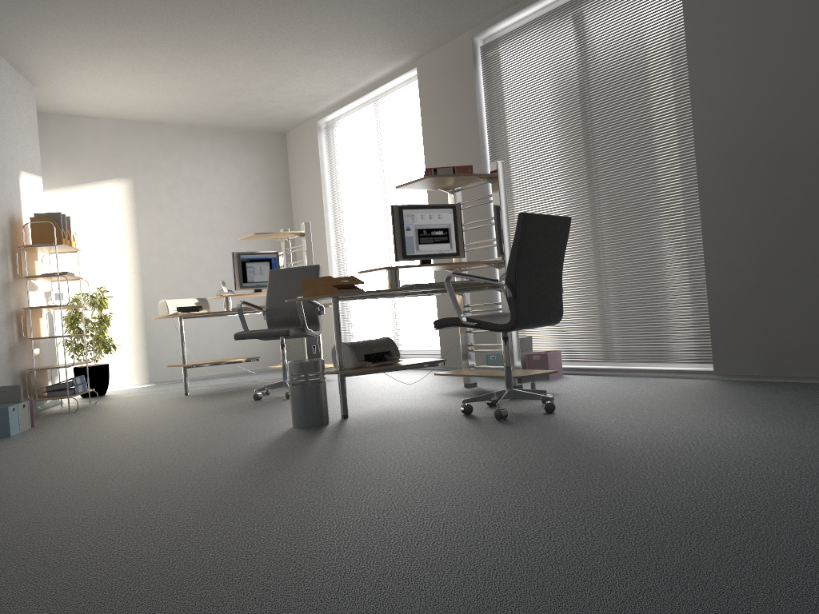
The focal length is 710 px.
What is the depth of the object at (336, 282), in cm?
436.5
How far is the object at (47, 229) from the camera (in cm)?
597.0
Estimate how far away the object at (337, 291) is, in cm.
436.5
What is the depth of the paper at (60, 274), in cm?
612.9
